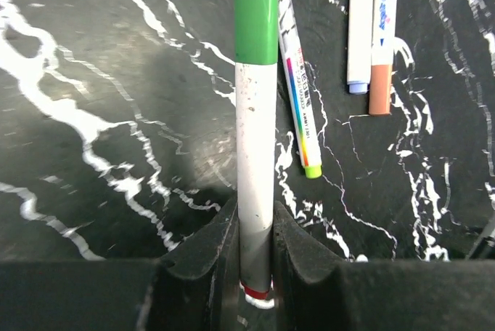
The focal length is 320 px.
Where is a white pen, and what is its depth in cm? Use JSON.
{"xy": [354, 52], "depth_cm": 18.1}
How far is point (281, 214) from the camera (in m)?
0.117
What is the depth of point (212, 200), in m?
0.154
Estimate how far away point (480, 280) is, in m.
0.032
